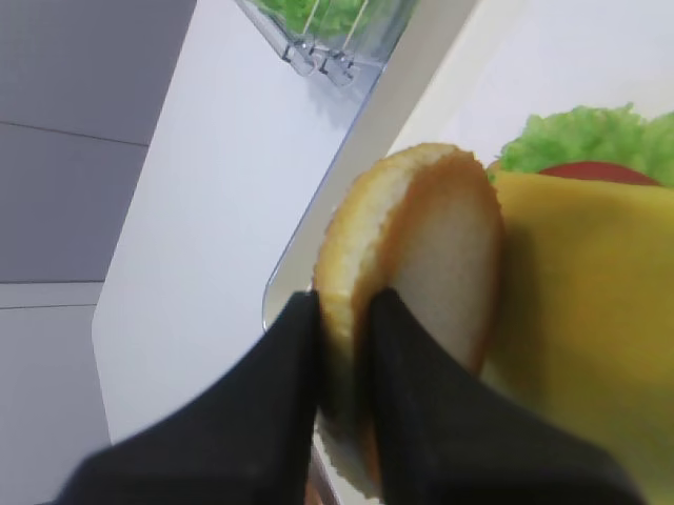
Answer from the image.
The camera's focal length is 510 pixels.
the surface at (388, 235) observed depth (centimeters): 11.5
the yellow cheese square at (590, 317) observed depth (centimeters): 15.2
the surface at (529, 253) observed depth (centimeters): 16.9
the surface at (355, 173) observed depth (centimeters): 29.1
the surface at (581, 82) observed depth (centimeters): 20.7
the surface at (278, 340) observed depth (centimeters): 9.3
